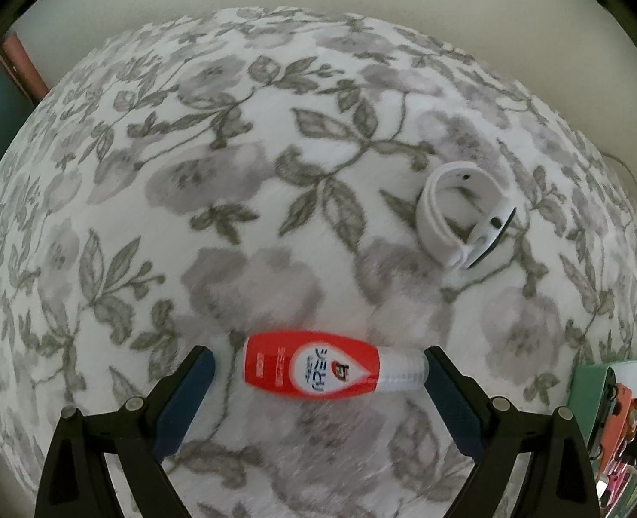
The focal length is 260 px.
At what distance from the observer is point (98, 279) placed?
0.389ft

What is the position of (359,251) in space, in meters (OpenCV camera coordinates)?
(0.019, -0.004, 0.125)

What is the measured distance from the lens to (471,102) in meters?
0.167

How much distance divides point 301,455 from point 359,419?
0.104ft

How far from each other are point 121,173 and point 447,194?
0.214 metres

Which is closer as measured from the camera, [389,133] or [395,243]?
[395,243]

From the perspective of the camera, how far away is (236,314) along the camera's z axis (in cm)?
11.6

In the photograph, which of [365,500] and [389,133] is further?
[389,133]

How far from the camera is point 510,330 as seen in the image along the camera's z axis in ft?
0.372

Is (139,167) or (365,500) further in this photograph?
(139,167)

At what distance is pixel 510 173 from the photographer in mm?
144

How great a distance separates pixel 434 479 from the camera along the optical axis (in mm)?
90

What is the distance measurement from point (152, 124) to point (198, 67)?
0.079m

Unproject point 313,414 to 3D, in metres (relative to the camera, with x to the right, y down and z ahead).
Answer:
(-0.002, 0.069, 0.103)

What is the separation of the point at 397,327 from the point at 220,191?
11.4 cm

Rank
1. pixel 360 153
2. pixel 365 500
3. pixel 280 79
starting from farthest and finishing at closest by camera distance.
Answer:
pixel 280 79, pixel 360 153, pixel 365 500

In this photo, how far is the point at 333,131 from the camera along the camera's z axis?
0.148 metres

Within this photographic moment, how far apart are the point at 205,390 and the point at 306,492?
0.070 metres

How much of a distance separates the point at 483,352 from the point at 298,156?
0.146 m

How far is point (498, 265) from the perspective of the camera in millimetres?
124

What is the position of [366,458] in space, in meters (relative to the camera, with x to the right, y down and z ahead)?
(0.023, 0.092, 0.096)

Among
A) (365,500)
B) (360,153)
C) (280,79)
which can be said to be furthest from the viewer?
(280,79)

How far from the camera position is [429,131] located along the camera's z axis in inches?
5.94
